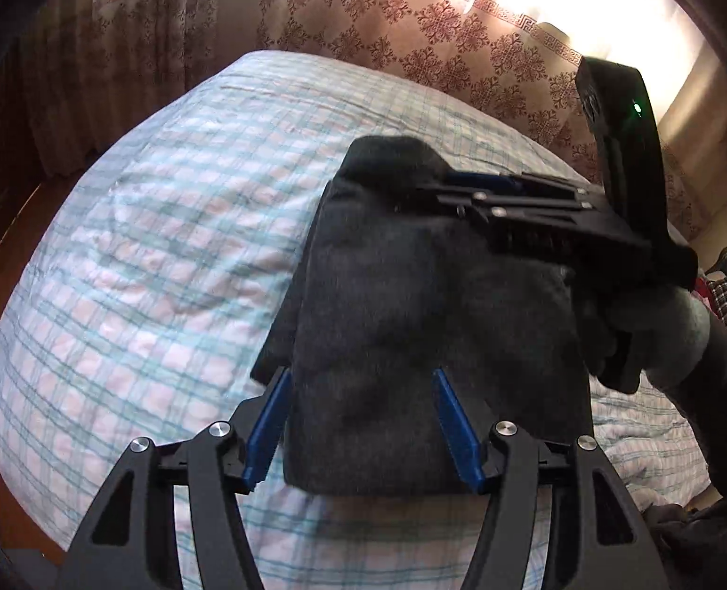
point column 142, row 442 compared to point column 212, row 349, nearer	Point column 142, row 442
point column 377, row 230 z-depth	183mm
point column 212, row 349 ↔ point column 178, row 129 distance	304mm
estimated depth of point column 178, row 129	276mm
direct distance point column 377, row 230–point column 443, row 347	84mm
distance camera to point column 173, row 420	139mm
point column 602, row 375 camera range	147mm
